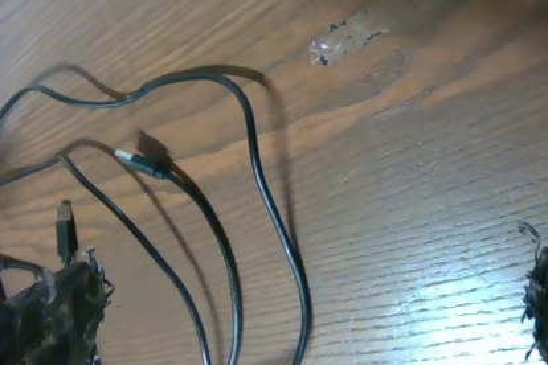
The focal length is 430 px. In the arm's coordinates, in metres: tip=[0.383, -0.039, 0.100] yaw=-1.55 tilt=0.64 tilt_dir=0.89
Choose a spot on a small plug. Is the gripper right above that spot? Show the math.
Small plug: pixel (135, 160)
Going straight down, the gripper lands at: (427, 215)
Error right in the image ≈ -0.174 m
Error up in the image ≈ 0.018 m
Image right, in the arm's axes = (cos(yaw), sin(yaw)) = (cos(-1.55), sin(-1.55)) = (0.021, -1.000)
Image up, in the arm's axes = (-sin(yaw), cos(yaw)) = (1.000, 0.021)
Move = error right × image right + error up × image up = -0.174 × (0.021, -1.000) + 0.018 × (1.000, 0.021) = (0.014, 0.174) m
Target = tip + move = (0.383, -0.039) + (0.014, 0.174) = (0.397, 0.135) m
Length of the move = √(0.014² + 0.174²) = 0.175 m
Lined up (within 0.02 m)? 0.175 ≥ 0.02, so no
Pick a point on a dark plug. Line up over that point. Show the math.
Dark plug: pixel (66, 233)
Going straight down, the gripper lands at: (427, 215)
Error right in the image ≈ -0.268 m
Error up in the image ≈ -0.042 m
Image right, in the arm's axes = (cos(yaw), sin(yaw)) = (cos(-1.55), sin(-1.55)) = (0.021, -1.000)
Image up, in the arm's axes = (-sin(yaw), cos(yaw)) = (1.000, 0.021)
Move = error right × image right + error up × image up = -0.268 × (0.021, -1.000) + (-0.042) × (1.000, 0.021) = (-0.048, 0.267) m
Target = tip + move = (0.383, -0.039) + (-0.048, 0.267) = (0.335, 0.228) m
Length of the move = √((-0.048)² + 0.267²) = 0.271 m
Lined up already (within 0.02 m)? 0.271 ≥ 0.02, so no
